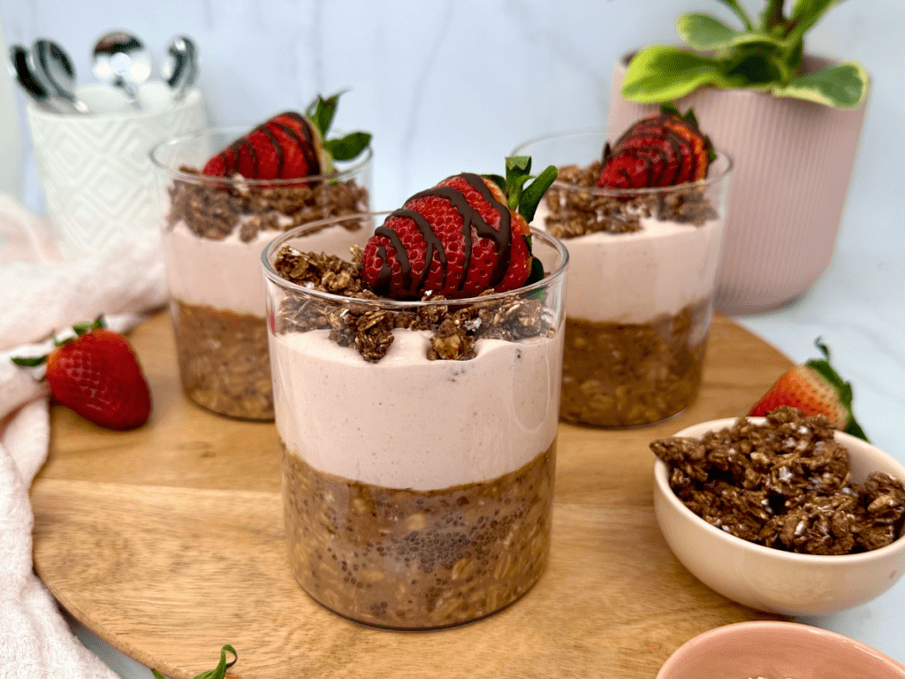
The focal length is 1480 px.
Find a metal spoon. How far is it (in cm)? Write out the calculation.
Location: (121, 63)
Edge pixels: (105, 34), (140, 107)
Span in pixels = sqrt((140 - 105)^2 + (107 - 34)^2) = 81 px
True span: about 3.7 cm
Distance = focal length * true span / span in pixels = 1480 * 3.7 / 81 = 67.6 cm
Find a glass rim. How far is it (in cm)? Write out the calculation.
Location: (402, 302)
Edge pixels: (261, 262), (562, 275)
Span in pixels = sqrt((562 - 261)^2 + (275 - 262)^2) = 301 px
True span: about 8.4 cm
Distance = focal length * true span / span in pixels = 1480 * 8.4 / 301 = 41.3 cm
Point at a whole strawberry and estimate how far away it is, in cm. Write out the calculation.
Location: (459, 236)
Edge pixels: (365, 279), (555, 179)
Span in pixels = sqrt((555 - 365)^2 + (279 - 179)^2) = 215 px
True span: about 5.9 cm
Distance = focal length * true span / span in pixels = 1480 * 5.9 / 215 = 40.6 cm
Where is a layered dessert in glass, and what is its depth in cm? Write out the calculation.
Location: (413, 437)
Edge pixels: (384, 216), (438, 625)
Span in pixels = sqrt((438 - 384)^2 + (625 - 216)^2) = 413 px
True span: about 11.4 cm
Distance = focal length * true span / span in pixels = 1480 * 11.4 / 413 = 40.9 cm
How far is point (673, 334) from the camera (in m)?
0.53
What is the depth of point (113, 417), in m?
0.54
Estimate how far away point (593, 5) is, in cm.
71.7
